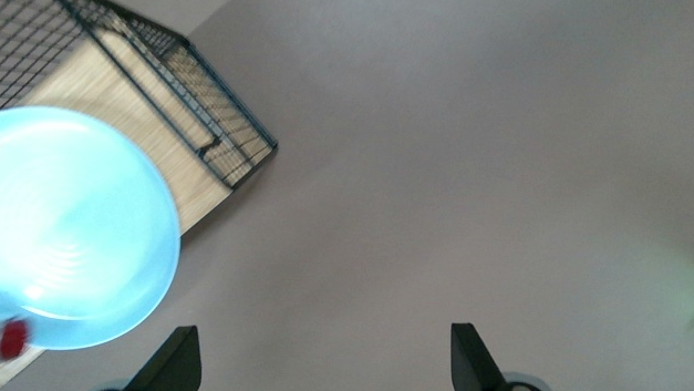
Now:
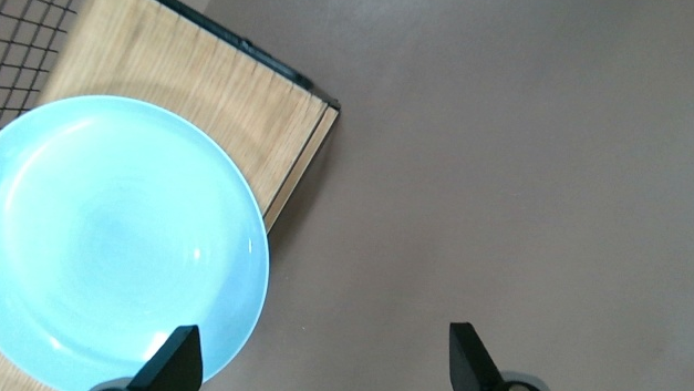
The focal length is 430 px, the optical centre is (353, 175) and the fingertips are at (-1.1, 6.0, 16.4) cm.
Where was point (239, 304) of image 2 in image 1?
[140, 294]
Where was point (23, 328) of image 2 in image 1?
out of view
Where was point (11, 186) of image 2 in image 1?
out of view
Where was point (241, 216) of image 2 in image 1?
[164, 232]
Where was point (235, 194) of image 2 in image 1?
[164, 214]
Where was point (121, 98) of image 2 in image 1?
[93, 119]
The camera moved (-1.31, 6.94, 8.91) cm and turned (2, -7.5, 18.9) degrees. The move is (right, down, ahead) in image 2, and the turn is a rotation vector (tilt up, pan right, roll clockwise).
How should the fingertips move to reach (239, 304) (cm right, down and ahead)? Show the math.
Match in image 1: (140, 294)
Lens distortion: small
With the camera's turn undone = (140, 294) rotated by (-2, 7.5, -18.9) degrees = (253, 356)
Disparity in y = 356 - 304 = 52 px
Pixels from centre = 356 - 175 = 181 px
Depth = (focal length * move down - pixels from centre * move ahead) / disparity = (430 * 6.94 - 181 * 8.91) / 52 = (2984.2 - 1612.71) / 52 = 1371.49 / 52 = 26.4 cm
Right of the camera = (x - centre x) * depth / focal length = (239 - 353) * 26.4 / 430 = -7.0 cm
Down from the camera = (y - centre y) * depth / focal length = (304 - 175) * 26.4 / 430 = 7.9 cm
Offset = (right, down, depth) - fingertips = (-7.0, 7.9, 26.4) - (-1.1, 6.0, 16.4) = (-5.9, 1.9, 10.0) cm
Between the fingers? no
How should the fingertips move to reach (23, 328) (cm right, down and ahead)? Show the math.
Match in image 1: out of view, so can't triangulate
Estimated depth ~ 25.9 cm
Right of the camera ~ -20.1 cm
Down from the camera ~ 9.3 cm
Offset = (right, down, depth) - fingertips = (-20.1, 9.3, 25.9) - (-1.1, 6.0, 16.4) = (-19.0, 3.3, 9.5) cm
Between the fingers? no
